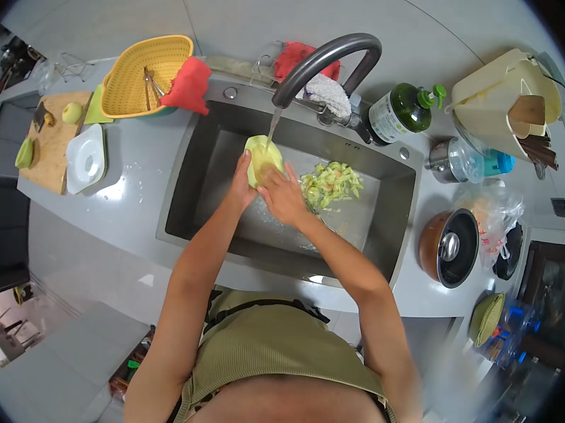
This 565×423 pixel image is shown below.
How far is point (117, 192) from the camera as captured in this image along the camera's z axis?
45.8cm

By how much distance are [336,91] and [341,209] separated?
0.458 metres

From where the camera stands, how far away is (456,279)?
0.485m

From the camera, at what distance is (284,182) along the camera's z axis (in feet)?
1.551

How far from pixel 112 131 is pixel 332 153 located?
0.707 m

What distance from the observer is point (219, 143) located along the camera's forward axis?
0.678 metres

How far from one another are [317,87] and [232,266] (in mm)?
440

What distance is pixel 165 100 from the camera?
376mm

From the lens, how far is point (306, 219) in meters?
0.441

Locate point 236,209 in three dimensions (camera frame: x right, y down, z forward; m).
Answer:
(-0.097, -0.004, 0.452)

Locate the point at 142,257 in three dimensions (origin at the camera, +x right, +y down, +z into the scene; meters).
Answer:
(-0.363, 0.119, 0.469)

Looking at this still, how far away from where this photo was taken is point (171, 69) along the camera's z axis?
45.1cm

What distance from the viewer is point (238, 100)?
494mm

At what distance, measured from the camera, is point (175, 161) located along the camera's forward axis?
0.477 metres

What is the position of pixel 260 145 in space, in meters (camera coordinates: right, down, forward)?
(-0.052, -0.156, 0.499)

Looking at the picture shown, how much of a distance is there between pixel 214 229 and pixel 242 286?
0.186 metres

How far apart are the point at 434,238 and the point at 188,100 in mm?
693

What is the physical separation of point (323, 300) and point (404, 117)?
18.79 inches
